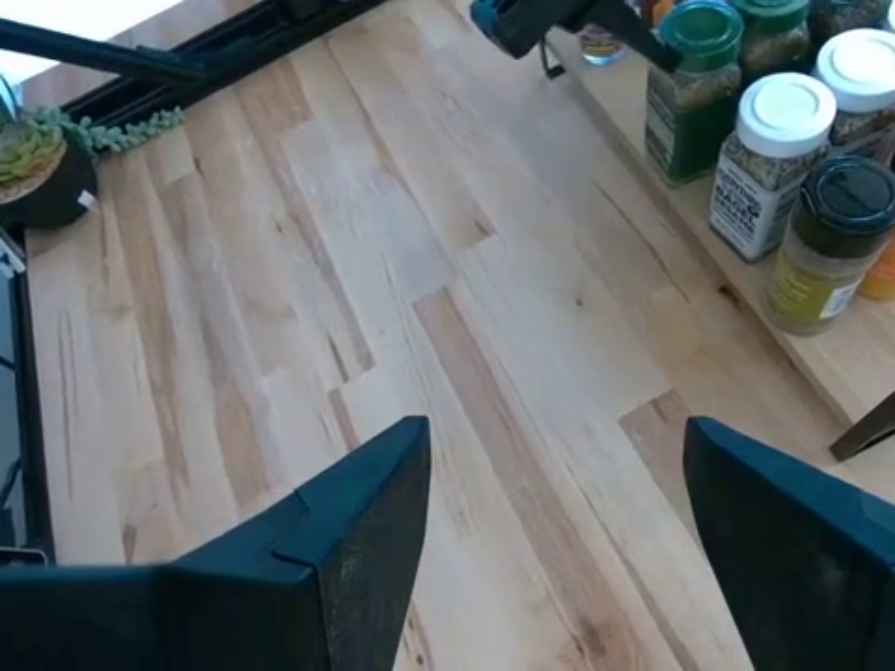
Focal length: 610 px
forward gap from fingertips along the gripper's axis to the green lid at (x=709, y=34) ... 11 inches
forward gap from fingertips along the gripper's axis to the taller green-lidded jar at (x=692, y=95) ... 11 inches
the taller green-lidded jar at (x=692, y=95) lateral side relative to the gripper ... right
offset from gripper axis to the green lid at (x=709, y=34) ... 4 inches right and 4 inches up
